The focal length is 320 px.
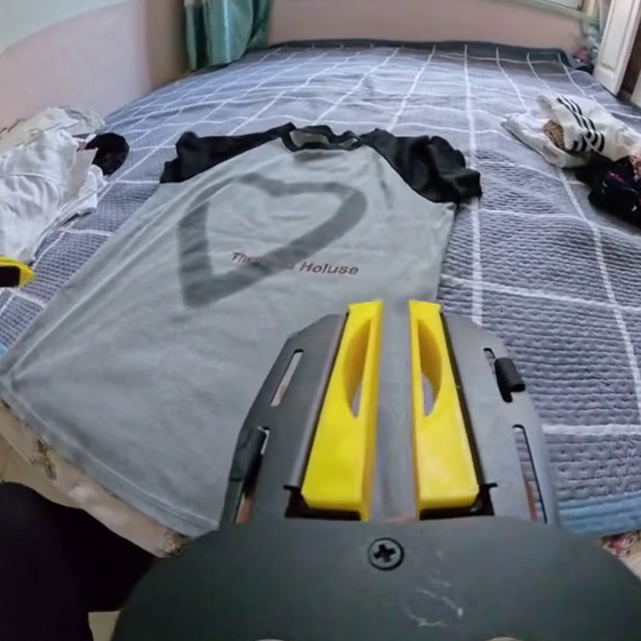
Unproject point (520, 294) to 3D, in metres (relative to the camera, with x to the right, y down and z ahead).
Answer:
(0.239, -0.031, 0.333)

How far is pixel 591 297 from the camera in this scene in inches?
12.14

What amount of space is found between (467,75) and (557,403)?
4.598 feet

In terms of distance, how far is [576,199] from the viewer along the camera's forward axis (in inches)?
16.96

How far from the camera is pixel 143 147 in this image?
792 mm

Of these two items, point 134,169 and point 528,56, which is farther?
point 528,56

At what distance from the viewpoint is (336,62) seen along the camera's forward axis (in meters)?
1.254

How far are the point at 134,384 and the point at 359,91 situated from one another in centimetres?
103.8

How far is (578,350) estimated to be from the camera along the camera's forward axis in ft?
0.895

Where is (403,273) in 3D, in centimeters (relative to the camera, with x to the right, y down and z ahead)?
(9.8, -5.6, 37.0)

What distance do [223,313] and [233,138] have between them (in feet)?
1.669

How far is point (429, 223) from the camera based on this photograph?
42.0 centimetres

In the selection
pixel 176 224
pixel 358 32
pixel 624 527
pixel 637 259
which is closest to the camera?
pixel 624 527

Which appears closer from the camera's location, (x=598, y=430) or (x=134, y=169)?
(x=598, y=430)

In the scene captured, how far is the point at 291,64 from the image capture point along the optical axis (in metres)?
1.316

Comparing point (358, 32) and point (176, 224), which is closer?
point (176, 224)

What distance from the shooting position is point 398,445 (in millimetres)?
254

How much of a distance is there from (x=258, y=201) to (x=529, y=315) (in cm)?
44.9

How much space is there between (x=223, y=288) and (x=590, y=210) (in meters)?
0.609

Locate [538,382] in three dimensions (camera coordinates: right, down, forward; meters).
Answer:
(0.217, 0.066, 0.269)

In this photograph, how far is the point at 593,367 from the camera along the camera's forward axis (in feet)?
0.843

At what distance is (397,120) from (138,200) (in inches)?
24.80

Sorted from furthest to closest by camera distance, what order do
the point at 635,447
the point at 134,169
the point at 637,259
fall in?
the point at 134,169 → the point at 637,259 → the point at 635,447
